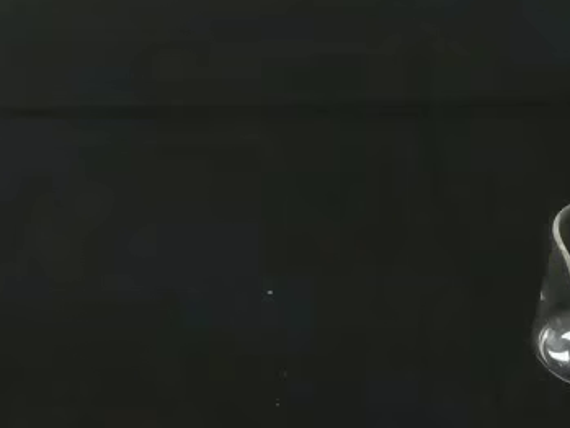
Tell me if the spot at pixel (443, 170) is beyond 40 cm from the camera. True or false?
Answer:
True.
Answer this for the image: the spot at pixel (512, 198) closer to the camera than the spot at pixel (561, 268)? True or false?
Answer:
False.
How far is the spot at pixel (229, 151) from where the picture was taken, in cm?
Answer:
Close to 75.9 cm.
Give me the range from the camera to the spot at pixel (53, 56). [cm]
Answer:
Roughly 84.0 cm.
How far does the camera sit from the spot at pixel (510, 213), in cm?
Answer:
Somewhere near 71.8 cm.
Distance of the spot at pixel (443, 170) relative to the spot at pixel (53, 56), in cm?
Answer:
About 34.5 cm, straight-line.
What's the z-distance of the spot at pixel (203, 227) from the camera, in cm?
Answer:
Maybe 70.3 cm.
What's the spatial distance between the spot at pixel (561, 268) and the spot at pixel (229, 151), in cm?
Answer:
That's roughly 28.1 cm.
